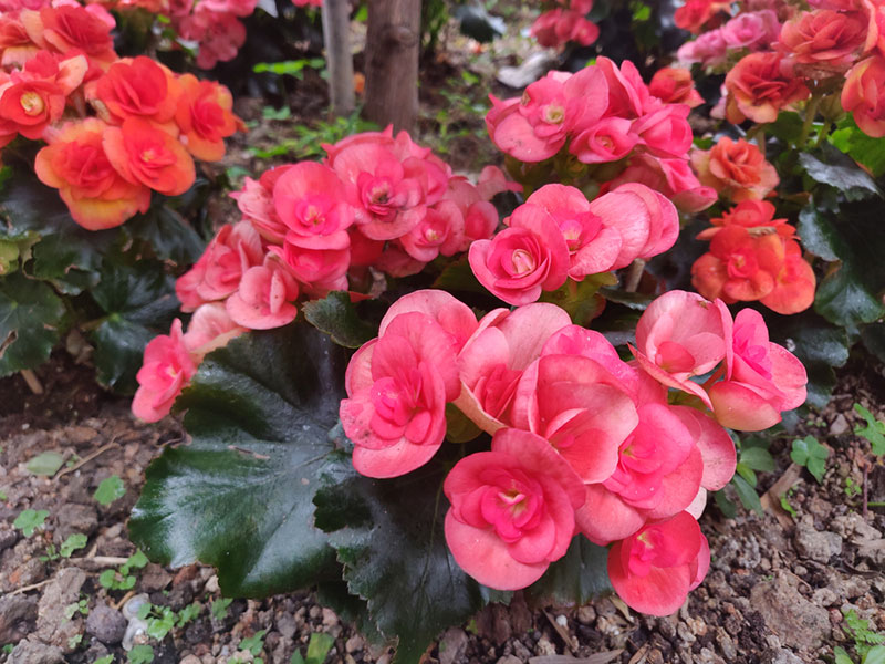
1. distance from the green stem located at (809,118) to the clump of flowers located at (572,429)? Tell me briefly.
Around 12.0 inches.
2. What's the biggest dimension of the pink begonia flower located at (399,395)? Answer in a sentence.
I'd say 2.5 inches.
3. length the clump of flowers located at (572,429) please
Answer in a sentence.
It's 6.7 inches long.
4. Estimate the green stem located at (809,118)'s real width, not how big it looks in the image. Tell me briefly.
Just about 0.2 inches.
